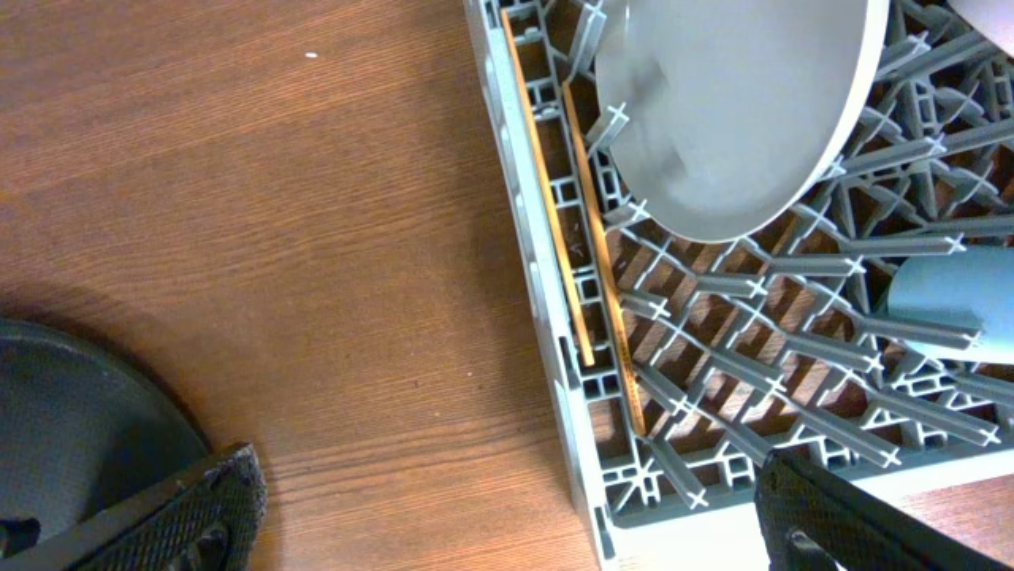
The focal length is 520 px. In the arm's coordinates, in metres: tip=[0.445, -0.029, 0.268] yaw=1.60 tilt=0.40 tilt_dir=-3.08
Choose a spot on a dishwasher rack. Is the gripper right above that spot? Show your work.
Dishwasher rack: at (907, 199)
Spot straight below the gripper: (510, 322)
Offset right in the picture ≈ 0.274 m
Offset up in the picture ≈ 0.088 m
Picture right, in the arm's axes = (cos(yaw), sin(yaw)) = (cos(1.60), sin(1.60)) = (-0.029, 1.000)
Picture up, in the arm's axes = (-sin(yaw), cos(yaw)) = (-1.000, -0.029)
Move = offset right × picture right + offset up × picture up = 0.274 × (-0.029, 1.000) + 0.088 × (-1.000, -0.029) = (-0.096, 0.271) m
Target = tip + move = (0.445, -0.029) + (-0.096, 0.271) = (0.349, 0.242) m
Length of the move = √((-0.096)² + 0.271²) = 0.288 m
Lined up (within 0.02 m)? 0.288 ≥ 0.02, so no
